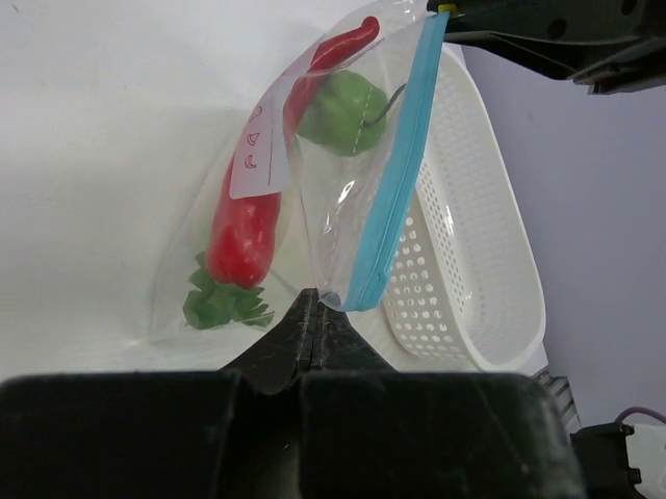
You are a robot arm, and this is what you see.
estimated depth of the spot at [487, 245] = 522 mm
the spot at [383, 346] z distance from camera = 380 mm
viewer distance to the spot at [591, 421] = 696 mm
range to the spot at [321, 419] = 33 mm
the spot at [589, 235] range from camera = 689 mm
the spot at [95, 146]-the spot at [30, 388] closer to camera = The spot at [30, 388]
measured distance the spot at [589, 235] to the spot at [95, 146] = 732 mm
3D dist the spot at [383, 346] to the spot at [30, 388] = 361 mm
